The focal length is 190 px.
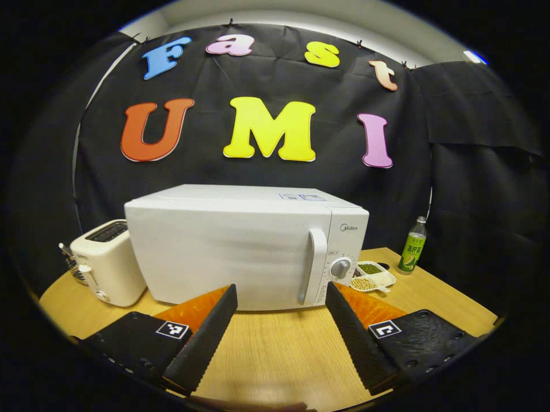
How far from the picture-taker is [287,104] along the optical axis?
64.9cm

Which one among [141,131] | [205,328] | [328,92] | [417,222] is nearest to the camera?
[205,328]

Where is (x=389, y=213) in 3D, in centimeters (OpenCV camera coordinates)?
(56.7, 4.1, 77.9)

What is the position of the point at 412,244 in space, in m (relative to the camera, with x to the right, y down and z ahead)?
(0.416, 0.130, 0.430)

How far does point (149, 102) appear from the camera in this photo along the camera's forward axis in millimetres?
535

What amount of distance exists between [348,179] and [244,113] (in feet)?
1.738

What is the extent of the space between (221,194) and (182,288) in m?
0.230

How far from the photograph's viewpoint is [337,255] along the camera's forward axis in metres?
0.302

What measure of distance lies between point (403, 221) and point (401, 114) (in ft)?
2.237

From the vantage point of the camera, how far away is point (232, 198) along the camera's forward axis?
324 mm

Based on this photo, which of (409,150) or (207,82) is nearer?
(207,82)

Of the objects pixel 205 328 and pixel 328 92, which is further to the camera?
pixel 328 92

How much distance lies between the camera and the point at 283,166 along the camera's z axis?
684mm

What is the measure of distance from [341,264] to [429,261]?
0.956 metres

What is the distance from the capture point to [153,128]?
22.41 inches

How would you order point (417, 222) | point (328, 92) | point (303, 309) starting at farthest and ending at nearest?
point (328, 92)
point (417, 222)
point (303, 309)

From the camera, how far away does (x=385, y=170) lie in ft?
2.426

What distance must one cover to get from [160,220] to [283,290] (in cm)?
26.3

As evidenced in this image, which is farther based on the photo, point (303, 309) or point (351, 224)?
point (303, 309)

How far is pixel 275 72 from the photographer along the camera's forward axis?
0.617 m

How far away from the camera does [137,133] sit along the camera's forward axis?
54.9 cm

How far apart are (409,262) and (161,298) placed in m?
0.685

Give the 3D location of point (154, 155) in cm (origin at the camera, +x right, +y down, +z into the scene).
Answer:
(-47.8, -22.7, 59.0)
